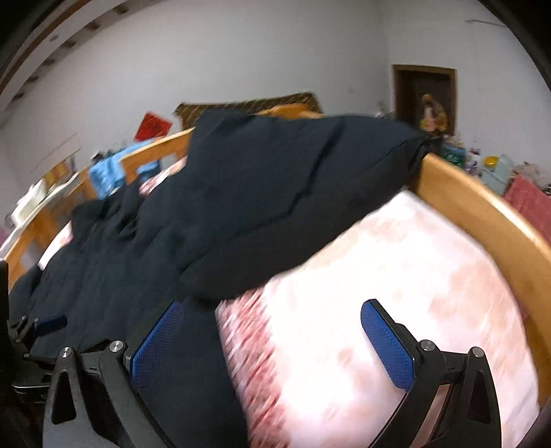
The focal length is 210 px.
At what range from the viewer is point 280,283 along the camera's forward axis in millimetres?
192

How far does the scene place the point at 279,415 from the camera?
10.3 centimetres

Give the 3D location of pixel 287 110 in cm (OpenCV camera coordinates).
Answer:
(3.6, -35.3, 51.6)

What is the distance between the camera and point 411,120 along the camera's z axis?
6.576 ft

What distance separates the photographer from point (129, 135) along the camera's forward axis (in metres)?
1.637

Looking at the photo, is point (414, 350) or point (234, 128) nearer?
point (414, 350)

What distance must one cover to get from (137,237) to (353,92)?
2548 millimetres

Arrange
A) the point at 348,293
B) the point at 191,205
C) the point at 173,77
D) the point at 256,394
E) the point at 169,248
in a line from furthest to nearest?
the point at 173,77 > the point at 169,248 > the point at 191,205 > the point at 348,293 > the point at 256,394

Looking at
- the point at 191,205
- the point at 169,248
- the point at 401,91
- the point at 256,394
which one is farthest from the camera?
the point at 401,91

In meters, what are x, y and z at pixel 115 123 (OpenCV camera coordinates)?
(-1.645, -1.187, 1.499)

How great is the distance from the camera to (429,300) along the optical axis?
4.30 inches

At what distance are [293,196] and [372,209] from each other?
0.272ft

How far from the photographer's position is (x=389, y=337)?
7.7cm

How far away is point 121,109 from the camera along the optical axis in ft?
4.720

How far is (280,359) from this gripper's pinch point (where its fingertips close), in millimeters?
52

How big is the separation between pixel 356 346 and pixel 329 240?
0.103 metres

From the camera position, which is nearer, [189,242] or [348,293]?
[348,293]

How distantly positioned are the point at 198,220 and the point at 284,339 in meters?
0.136

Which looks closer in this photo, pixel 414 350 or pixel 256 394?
pixel 414 350

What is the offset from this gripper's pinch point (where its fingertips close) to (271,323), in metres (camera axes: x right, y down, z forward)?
(-0.003, 0.033, 0.033)

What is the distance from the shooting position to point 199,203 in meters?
0.200

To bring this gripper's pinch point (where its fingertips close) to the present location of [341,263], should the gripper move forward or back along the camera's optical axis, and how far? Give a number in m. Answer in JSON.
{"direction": "forward", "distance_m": 0.045}

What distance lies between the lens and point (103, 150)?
161.1 cm

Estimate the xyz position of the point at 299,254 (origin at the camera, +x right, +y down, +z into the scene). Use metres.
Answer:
(0.023, 0.015, 0.191)

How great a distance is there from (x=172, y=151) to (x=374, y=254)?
60.1 cm

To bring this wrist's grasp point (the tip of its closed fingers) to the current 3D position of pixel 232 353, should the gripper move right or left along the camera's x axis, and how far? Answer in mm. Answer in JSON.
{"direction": "left", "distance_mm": 35}

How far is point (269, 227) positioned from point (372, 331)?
0.123 meters
